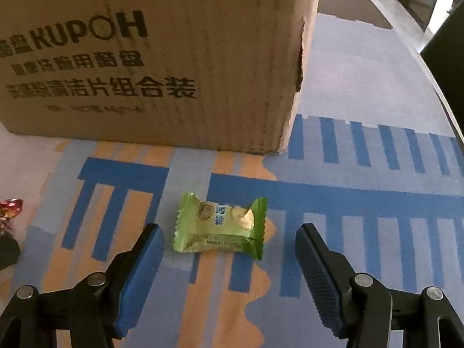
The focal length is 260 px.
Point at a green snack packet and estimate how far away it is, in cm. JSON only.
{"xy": [205, 225], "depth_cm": 11.9}
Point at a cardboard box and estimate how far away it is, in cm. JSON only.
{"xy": [146, 6], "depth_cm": 7.9}
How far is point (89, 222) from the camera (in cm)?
13.2
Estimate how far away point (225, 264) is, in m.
0.119
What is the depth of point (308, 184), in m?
0.143
